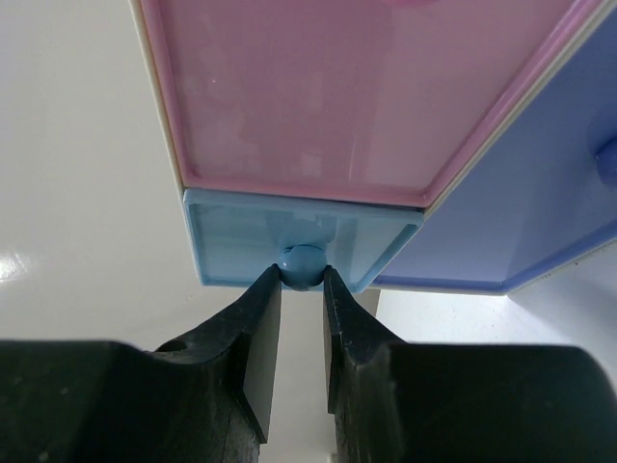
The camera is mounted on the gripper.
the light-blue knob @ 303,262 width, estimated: 0.016 m
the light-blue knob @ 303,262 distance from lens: 0.134 m
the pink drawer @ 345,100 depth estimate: 0.083 m
